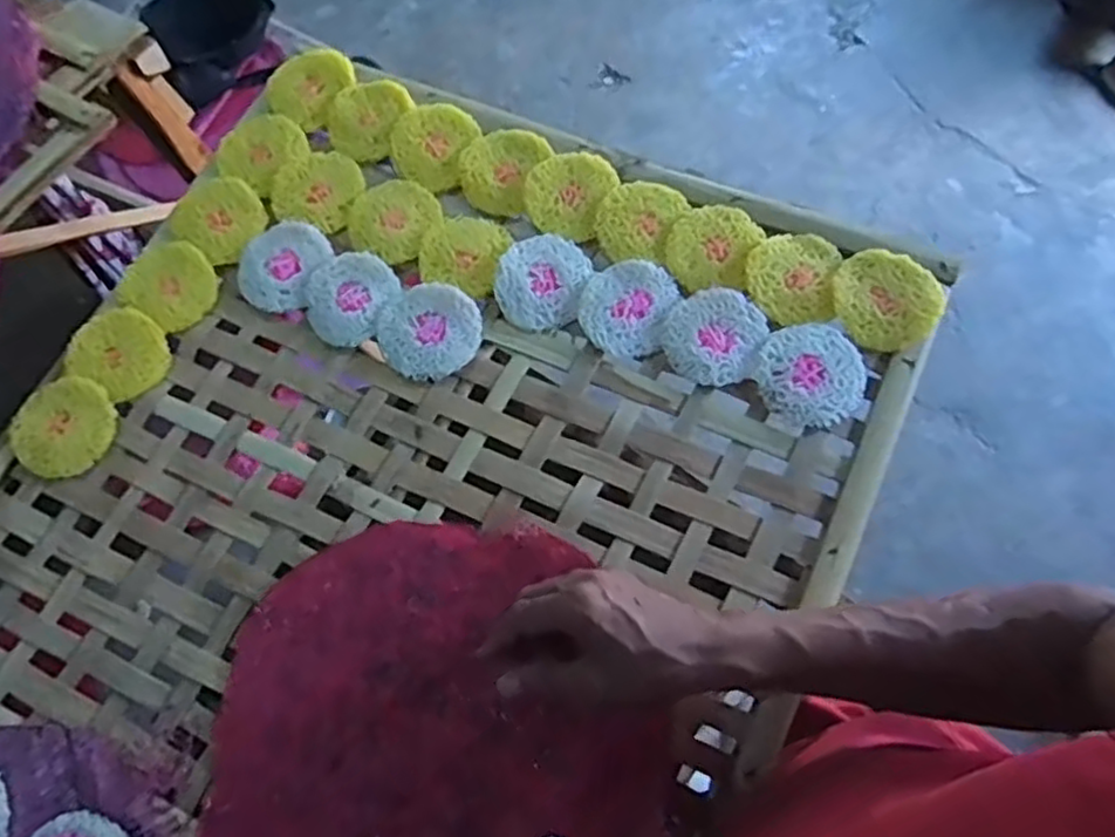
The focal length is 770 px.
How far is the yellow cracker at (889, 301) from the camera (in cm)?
58.1
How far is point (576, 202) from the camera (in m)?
0.63
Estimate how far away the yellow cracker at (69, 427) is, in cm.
60.2
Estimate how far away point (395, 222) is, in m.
0.64
